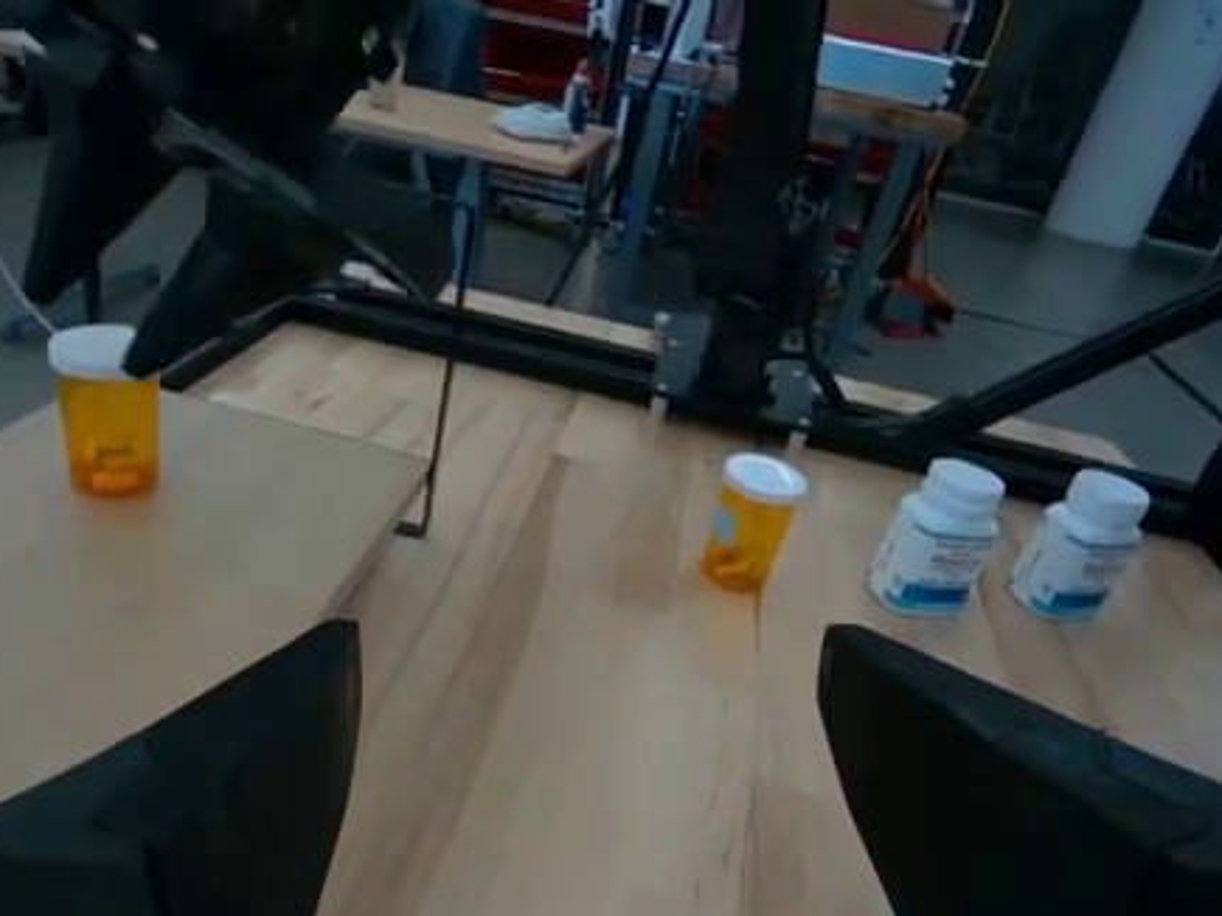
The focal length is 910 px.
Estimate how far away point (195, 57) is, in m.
0.277
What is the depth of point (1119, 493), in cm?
51.6
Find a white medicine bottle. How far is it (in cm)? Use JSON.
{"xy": [934, 552], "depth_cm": 50.0}
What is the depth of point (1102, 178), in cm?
465.4
